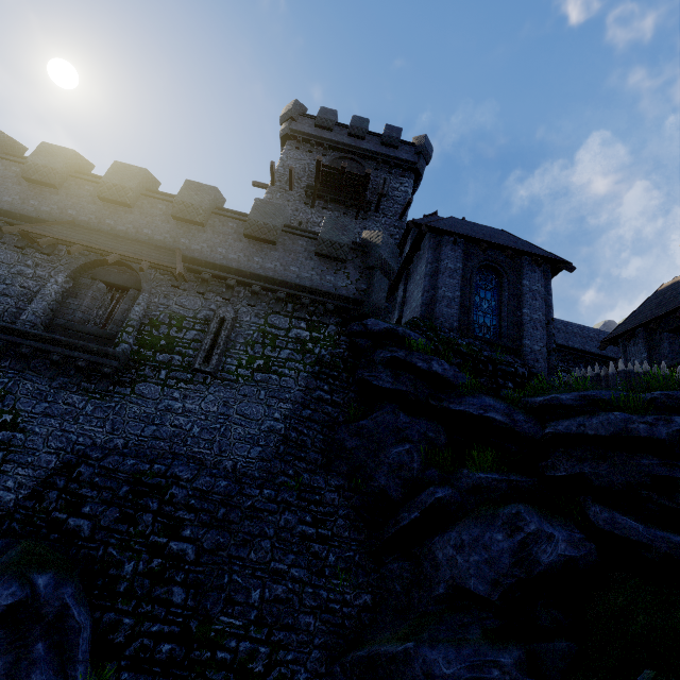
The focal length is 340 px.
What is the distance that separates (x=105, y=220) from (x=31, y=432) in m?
8.19

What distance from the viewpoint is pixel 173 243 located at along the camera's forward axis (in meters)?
13.5

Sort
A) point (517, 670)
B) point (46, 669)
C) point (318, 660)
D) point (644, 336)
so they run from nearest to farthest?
point (517, 670) → point (46, 669) → point (318, 660) → point (644, 336)

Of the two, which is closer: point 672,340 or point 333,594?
point 333,594

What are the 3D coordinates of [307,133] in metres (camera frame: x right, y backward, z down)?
(-2.37, -24.91, -15.14)

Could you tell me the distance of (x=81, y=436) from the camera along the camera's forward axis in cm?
1080

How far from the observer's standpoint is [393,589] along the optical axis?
9320 millimetres

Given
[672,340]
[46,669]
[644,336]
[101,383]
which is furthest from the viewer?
[644,336]

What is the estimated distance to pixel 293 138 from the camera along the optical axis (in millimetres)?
25078

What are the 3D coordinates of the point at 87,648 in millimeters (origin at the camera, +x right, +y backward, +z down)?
(-5793, -7805, 7085)

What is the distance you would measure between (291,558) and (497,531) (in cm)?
569

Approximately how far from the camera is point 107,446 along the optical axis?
10789mm

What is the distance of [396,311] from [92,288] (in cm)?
1357

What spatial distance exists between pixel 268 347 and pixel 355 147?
19.4m

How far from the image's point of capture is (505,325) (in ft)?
47.3

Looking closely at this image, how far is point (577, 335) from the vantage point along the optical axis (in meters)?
29.4

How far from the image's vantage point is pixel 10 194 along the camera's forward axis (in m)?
13.4

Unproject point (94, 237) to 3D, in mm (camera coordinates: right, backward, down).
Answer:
(-9201, -12719, -3835)

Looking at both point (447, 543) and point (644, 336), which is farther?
point (644, 336)

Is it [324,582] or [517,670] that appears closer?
[517,670]

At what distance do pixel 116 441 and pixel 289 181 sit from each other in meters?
18.4

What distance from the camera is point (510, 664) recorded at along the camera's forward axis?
665 centimetres

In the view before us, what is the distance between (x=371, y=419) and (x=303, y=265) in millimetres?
6750
